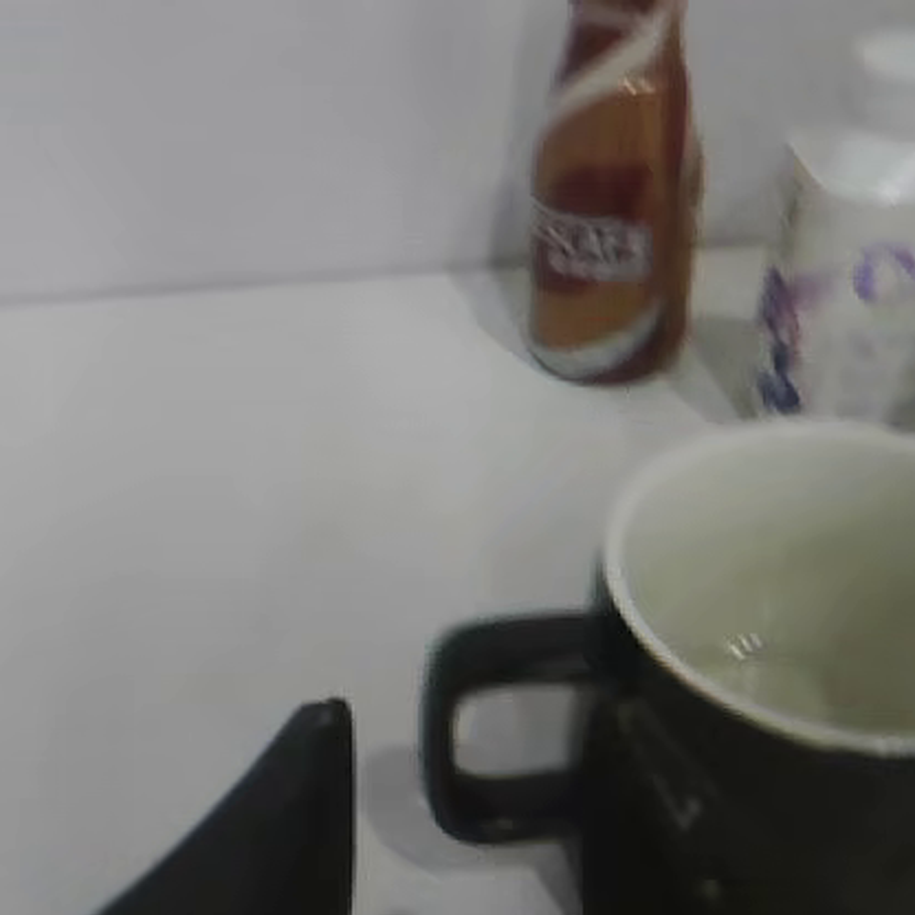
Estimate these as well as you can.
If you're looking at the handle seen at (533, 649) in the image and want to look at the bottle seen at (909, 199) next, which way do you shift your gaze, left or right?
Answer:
right
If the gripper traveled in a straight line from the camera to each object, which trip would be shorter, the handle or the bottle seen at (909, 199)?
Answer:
the handle
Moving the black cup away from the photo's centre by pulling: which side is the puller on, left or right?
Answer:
right
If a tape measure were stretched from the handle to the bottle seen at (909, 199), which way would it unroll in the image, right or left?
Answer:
right
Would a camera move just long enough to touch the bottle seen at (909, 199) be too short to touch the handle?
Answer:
no
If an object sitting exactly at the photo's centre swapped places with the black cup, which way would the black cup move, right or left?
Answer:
left
